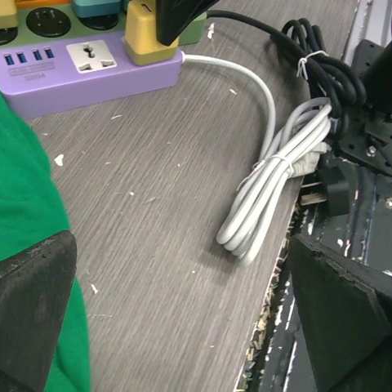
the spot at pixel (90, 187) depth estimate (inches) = 10.7
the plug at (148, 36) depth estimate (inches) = 10.9
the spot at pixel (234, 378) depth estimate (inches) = 9.2
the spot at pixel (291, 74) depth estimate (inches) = 15.5
